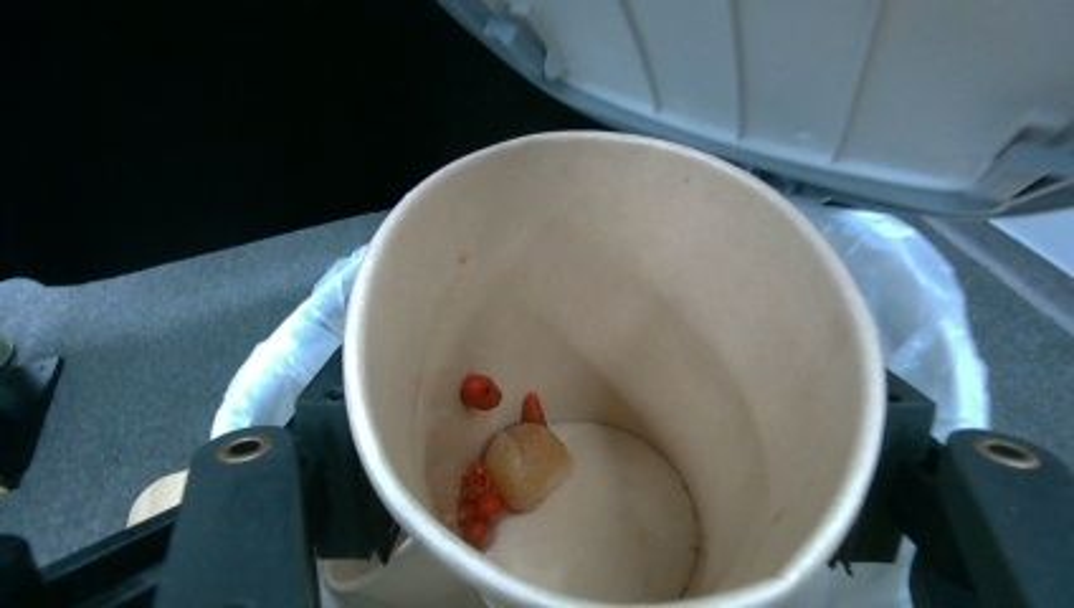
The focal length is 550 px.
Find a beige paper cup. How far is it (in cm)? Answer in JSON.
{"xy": [593, 269], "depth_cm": 12.3}
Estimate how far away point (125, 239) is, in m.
1.19
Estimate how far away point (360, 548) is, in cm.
7.9
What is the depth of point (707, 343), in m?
0.11
